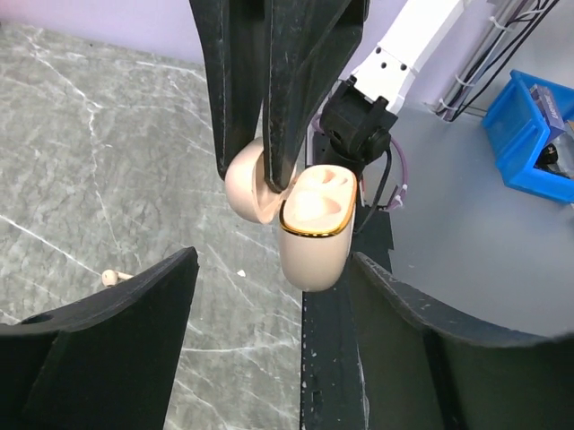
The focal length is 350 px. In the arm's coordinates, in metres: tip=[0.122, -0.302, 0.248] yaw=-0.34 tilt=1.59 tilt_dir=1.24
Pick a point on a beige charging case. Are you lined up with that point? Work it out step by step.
Beige charging case: at (316, 208)
Going straight down, the gripper lands at: (271, 258)
Error right in the image ≈ 0.008 m
Error up in the image ≈ -0.008 m, ignoring height (the point only appears above the landing spot because of the viewpoint)
Image right, in the arm's axes = (cos(yaw), sin(yaw)) = (cos(-0.34), sin(-0.34)) = (0.943, -0.333)
Image up, in the arm's axes = (-sin(yaw), cos(yaw)) = (0.333, 0.943)
Move = error right × image right + error up × image up = 0.008 × (0.943, -0.333) + (-0.008) × (0.333, 0.943) = (0.005, -0.010) m
Goal = tip + move = (0.122, -0.302) + (0.005, -0.010) = (0.127, -0.312) m
Distance to move = √(0.005² + (-0.010)²) = 0.011 m
Lined up (within 0.02 m)? 0.011 < 0.02, so yes
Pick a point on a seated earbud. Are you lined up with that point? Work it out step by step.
Seated earbud: at (110, 277)
Going straight down, the gripper lands at: (271, 258)
Error right in the image ≈ -0.136 m
Error up in the image ≈ 0.099 m, ignoring height (the point only appears below the landing spot because of the viewpoint)
Image right, in the arm's axes = (cos(yaw), sin(yaw)) = (cos(-0.34), sin(-0.34)) = (0.943, -0.333)
Image up, in the arm's axes = (-sin(yaw), cos(yaw)) = (0.333, 0.943)
Move = error right × image right + error up × image up = -0.136 × (0.943, -0.333) + 0.099 × (0.333, 0.943) = (-0.095, 0.139) m
Goal = tip + move = (0.122, -0.302) + (-0.095, 0.139) = (0.027, -0.163) m
Distance to move = √((-0.095)² + 0.139²) = 0.168 m
Lined up (within 0.02 m)? 0.168 ≥ 0.02, so no
